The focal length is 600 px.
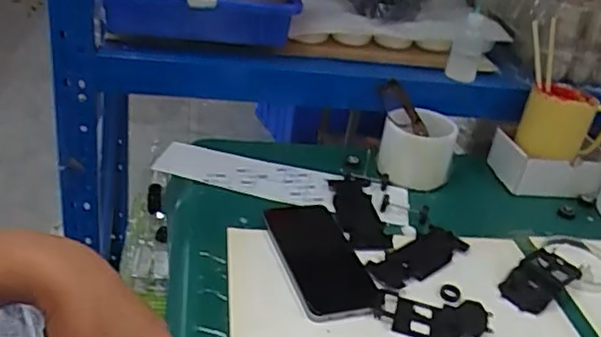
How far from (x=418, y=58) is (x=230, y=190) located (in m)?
0.33

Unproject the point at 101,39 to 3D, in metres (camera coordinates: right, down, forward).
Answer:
(-0.254, -0.164, 0.764)

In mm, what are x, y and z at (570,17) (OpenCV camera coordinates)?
(351, -196, 785)

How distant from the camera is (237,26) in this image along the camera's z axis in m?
0.73

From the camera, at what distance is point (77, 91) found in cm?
74.7

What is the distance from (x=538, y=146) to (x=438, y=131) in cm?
15.5

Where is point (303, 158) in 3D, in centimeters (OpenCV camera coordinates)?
(0.4, -1.3, 76.3)

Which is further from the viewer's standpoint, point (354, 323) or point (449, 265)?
point (449, 265)

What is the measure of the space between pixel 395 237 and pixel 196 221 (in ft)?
0.70

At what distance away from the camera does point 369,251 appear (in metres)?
0.62

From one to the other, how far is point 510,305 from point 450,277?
61mm

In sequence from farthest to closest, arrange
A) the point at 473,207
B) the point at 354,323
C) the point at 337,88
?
the point at 337,88, the point at 473,207, the point at 354,323

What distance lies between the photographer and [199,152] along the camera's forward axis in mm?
748

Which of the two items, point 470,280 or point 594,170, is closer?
point 470,280

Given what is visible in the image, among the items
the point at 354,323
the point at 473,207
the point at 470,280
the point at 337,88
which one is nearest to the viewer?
the point at 354,323

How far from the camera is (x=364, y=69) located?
778mm

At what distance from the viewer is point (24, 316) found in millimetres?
1154

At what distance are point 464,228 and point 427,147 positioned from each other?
10.8cm

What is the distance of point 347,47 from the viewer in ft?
2.73

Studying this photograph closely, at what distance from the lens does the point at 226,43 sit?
77.5cm

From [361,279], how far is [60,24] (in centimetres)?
47.2

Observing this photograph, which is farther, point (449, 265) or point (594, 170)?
point (594, 170)

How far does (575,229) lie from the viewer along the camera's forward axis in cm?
72.9
